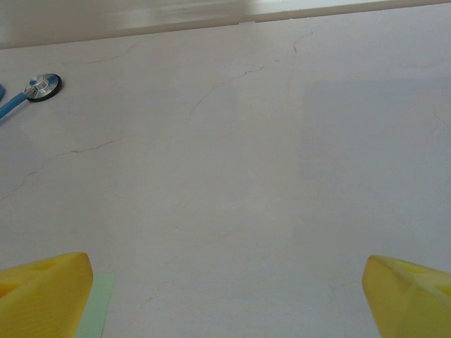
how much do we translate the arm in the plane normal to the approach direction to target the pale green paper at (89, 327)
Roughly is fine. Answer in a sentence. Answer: That's 8 cm to the left and 8 cm down.
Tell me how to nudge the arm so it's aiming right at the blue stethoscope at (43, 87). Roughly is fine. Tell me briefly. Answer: Approximately 22 cm to the left and 1 cm up.
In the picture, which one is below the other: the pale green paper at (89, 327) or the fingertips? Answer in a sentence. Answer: The pale green paper at (89, 327) appears below the fingertips in the picture.
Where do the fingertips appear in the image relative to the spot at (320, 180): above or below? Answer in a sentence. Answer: The fingertips appear below the spot at (320, 180) in the image.
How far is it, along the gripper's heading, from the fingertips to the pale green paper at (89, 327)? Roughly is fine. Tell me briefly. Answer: About 3 cm along the axis.
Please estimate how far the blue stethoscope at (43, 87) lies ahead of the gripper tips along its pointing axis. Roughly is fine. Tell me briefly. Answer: Approx. 27 cm.
